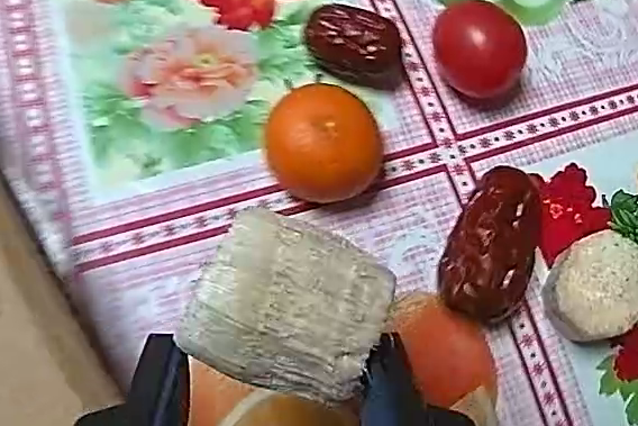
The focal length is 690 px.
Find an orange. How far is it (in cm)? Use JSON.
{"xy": [320, 142], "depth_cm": 18.7}
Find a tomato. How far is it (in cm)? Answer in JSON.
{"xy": [476, 39], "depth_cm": 20.4}
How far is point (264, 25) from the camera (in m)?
0.23
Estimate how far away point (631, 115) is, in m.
0.23
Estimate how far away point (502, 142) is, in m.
0.22
